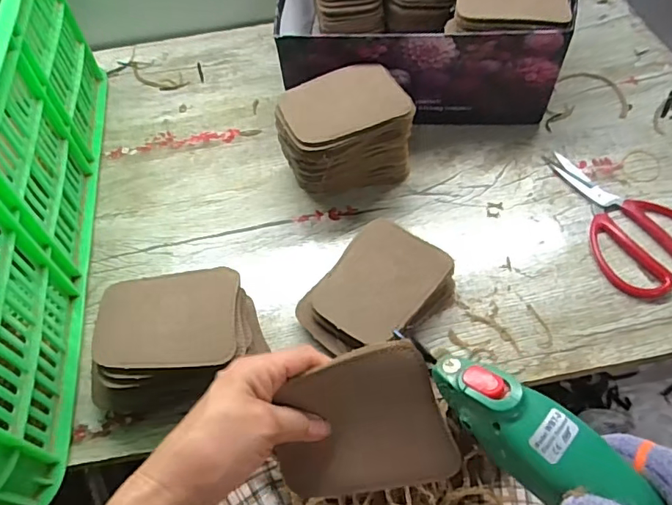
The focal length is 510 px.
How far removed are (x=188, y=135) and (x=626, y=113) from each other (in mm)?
541

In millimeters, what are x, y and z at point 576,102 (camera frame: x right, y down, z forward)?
(298, -186, 629)

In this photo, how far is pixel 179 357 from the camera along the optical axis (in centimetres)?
40.6

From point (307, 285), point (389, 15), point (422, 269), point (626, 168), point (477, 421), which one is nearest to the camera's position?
point (477, 421)

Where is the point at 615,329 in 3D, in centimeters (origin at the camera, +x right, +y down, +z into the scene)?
(25.1, 6.9, 45.6)

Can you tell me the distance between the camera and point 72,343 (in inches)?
18.58

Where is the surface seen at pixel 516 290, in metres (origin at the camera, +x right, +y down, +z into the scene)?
(0.172, 0.036, 0.484)

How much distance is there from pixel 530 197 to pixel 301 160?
0.818ft

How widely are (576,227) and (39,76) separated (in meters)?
0.560

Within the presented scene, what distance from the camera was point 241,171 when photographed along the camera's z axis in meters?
0.604

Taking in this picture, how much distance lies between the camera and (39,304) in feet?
1.393

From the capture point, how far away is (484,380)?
0.268m

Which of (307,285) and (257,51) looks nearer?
(307,285)

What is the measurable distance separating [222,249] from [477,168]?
0.976 feet

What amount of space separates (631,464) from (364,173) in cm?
36.7

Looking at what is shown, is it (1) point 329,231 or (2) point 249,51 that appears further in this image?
(2) point 249,51

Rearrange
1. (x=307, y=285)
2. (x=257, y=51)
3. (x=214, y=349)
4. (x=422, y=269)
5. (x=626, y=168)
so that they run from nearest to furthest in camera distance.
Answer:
(x=214, y=349)
(x=422, y=269)
(x=307, y=285)
(x=626, y=168)
(x=257, y=51)

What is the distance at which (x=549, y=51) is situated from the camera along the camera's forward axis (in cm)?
52.8

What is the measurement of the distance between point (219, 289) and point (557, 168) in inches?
15.48

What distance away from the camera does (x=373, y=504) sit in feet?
1.341

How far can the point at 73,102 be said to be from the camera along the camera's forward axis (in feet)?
1.947

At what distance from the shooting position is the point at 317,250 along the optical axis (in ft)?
1.730
